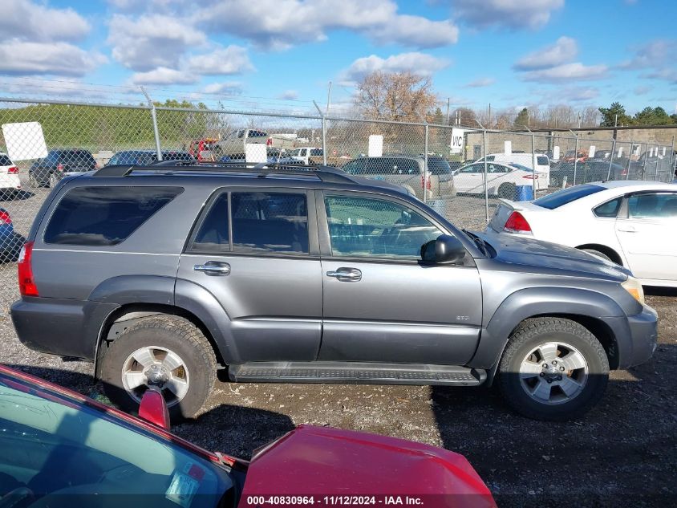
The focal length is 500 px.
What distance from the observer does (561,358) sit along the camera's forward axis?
379 centimetres

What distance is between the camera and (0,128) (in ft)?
24.6

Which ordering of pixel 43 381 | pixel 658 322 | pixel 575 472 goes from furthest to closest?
pixel 658 322 > pixel 575 472 > pixel 43 381

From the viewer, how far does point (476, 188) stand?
61.1 ft

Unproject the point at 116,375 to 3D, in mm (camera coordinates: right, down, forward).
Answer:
(-1612, 886, 3605)

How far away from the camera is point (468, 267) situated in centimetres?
360

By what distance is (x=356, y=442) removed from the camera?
75.6 inches

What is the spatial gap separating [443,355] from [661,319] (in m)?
4.04

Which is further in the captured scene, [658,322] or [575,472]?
[658,322]

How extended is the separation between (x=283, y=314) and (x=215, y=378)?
2.36 ft

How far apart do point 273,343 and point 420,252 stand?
1263 millimetres

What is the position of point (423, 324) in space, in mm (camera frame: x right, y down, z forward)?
(622, 514, 3613)

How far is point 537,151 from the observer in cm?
3199

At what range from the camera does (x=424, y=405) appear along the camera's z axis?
409 cm

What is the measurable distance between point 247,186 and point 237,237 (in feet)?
1.29

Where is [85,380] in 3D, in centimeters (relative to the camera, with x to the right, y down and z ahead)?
(-227, 114, 445)

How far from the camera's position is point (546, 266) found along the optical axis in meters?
3.74

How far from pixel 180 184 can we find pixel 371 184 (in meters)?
1.46

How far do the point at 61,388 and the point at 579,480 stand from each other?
305 centimetres

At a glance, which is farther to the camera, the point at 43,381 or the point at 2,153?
the point at 2,153

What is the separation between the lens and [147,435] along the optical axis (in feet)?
6.11

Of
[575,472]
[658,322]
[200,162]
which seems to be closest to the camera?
[575,472]

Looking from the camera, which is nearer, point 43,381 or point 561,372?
point 43,381
